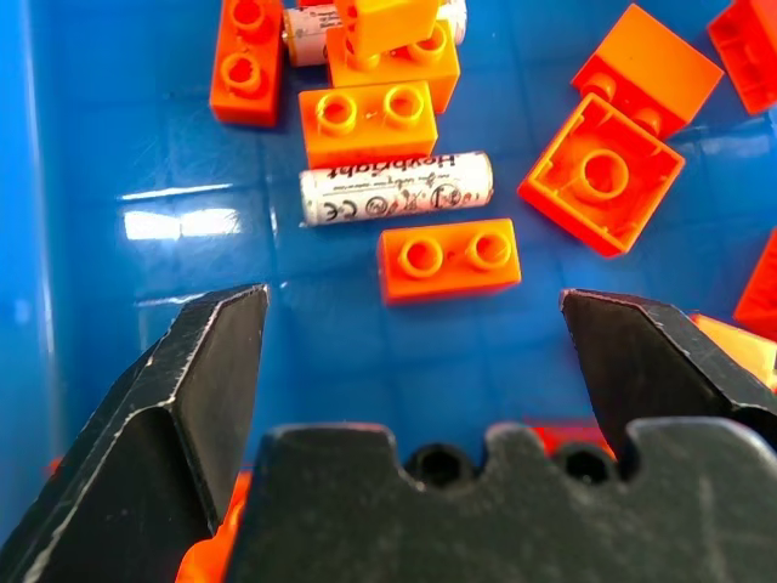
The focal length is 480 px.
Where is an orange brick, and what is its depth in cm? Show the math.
Position in the image: (438, 261)
Edges: (380, 268), (517, 252)
Span in pixels = √((517 − 380)² + (268 − 252)²) = 138 px
True span ≈ 3.1 cm
Depth = focal length × true span / span in pixels = 480 × 3.1 / 138 = 10.8 cm
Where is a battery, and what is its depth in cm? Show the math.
Position in the image: (452, 181)
Edges: (303, 199), (492, 177)
Span in pixels = √((492 − 303)² + (199 − 177)²) = 190 px
True span ≈ 4.7 cm
Depth = focal length × true span / span in pixels = 480 × 4.7 / 190 = 11.9 cm
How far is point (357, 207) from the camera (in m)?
0.116
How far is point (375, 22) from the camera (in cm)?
10.1
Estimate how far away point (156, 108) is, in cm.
12.8
